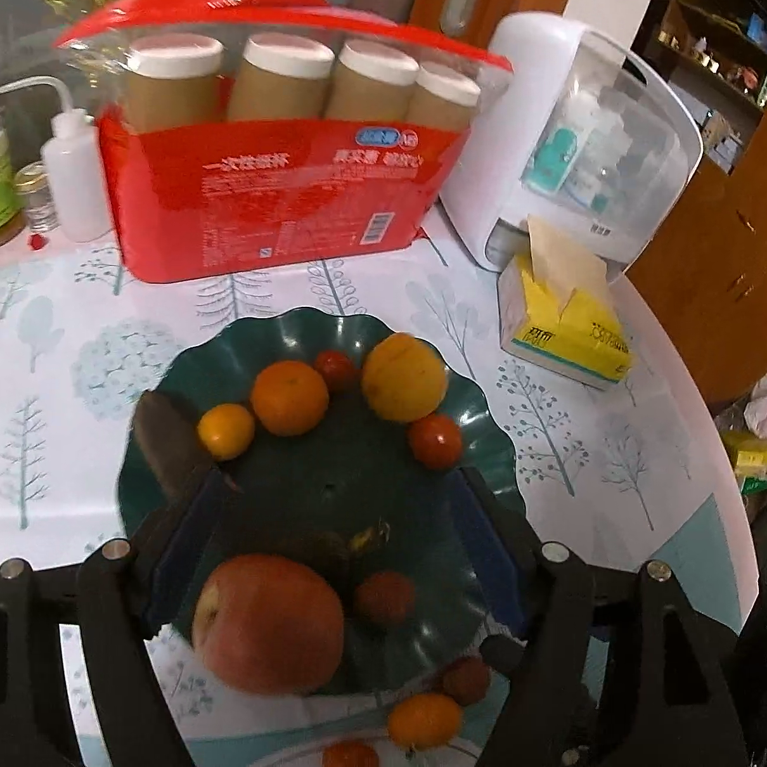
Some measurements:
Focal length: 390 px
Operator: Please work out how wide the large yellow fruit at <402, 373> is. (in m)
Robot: Around 0.054 metres
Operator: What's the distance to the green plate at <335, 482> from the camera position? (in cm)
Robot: Around 23.0 centimetres
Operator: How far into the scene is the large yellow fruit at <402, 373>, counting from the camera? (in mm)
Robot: Around 224 millimetres
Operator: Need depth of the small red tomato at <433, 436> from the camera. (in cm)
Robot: Around 23.3 centimetres
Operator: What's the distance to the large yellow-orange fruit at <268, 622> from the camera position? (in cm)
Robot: Around 12.3 centimetres
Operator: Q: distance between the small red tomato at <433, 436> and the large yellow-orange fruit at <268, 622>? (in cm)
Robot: Around 15.0 centimetres
